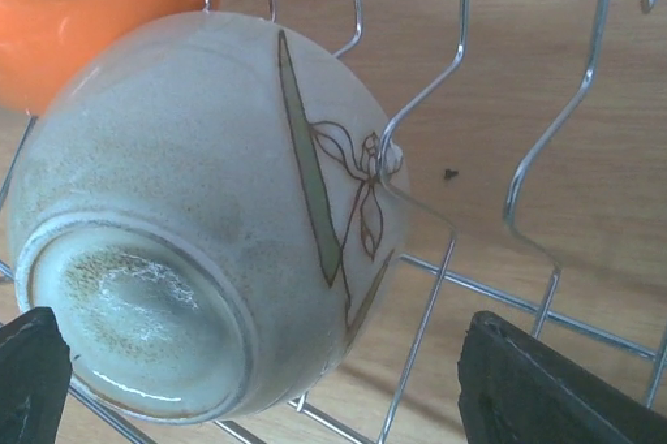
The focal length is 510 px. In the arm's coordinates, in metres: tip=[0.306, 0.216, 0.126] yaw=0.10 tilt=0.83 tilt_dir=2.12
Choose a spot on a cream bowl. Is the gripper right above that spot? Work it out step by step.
Cream bowl: at (199, 225)
Where the gripper would land: (292, 334)
Offset right in the image ≈ -0.012 m
Offset up in the image ≈ 0.021 m
Image right, in the arm's axes = (cos(yaw), sin(yaw)) = (cos(0.10), sin(0.10)) = (0.995, 0.100)
Image up, in the arm's axes = (-sin(yaw), cos(yaw)) = (-0.100, 0.995)
Move = offset right × image right + offset up × image up = -0.012 × (0.995, 0.100) + 0.021 × (-0.100, 0.995) = (-0.014, 0.020) m
Target = tip + move = (0.306, 0.216) + (-0.014, 0.020) = (0.292, 0.236) m
Length of the move = √((-0.014)² + 0.020²) = 0.024 m
Lined up (within 0.02 m)? 0.024 ≥ 0.02, so no
